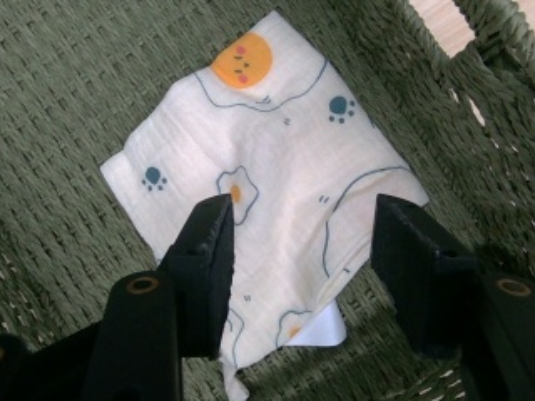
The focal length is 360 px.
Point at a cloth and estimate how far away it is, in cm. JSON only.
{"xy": [258, 132], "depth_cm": 19.7}
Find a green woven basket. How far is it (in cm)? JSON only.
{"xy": [49, 72], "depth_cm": 22.8}
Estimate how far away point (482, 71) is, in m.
0.123
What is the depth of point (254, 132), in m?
0.197
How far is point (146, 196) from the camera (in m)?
0.210
